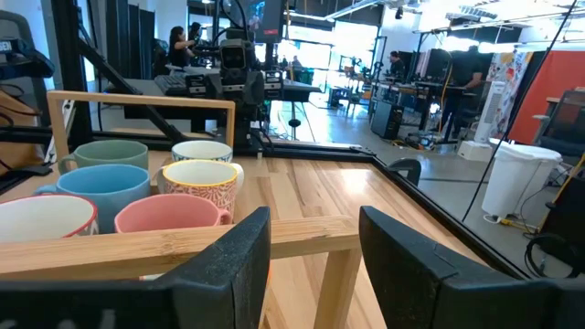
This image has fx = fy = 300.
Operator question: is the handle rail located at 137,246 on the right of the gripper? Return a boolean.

False

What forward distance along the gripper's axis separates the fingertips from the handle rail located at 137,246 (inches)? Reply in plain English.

The fingertips would draw even with the handle rail located at 137,246 after a forward move of 0.5 in.

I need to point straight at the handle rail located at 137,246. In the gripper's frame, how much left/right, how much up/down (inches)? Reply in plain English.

In the tool frame, pointing the fingers straight at the handle rail located at 137,246 calls for a shift of 3.1 in left and 0.9 in down.

